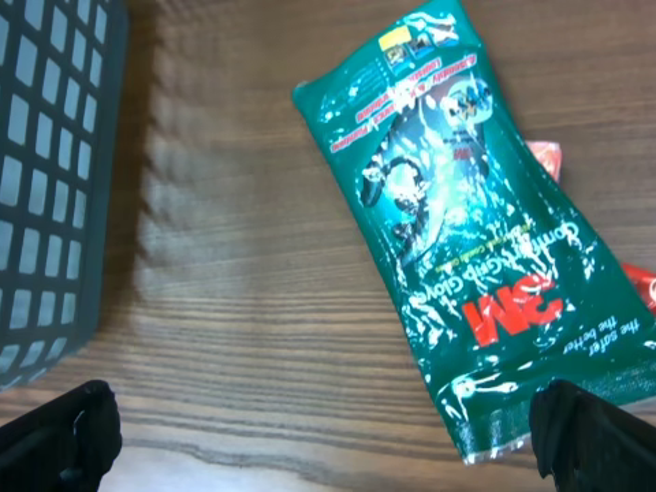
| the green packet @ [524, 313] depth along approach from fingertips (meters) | 0.16 |
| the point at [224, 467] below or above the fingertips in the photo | below |
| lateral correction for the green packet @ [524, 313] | right |
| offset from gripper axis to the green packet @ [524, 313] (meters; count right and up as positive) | 0.12, -0.08 |
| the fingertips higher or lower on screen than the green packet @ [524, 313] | lower |
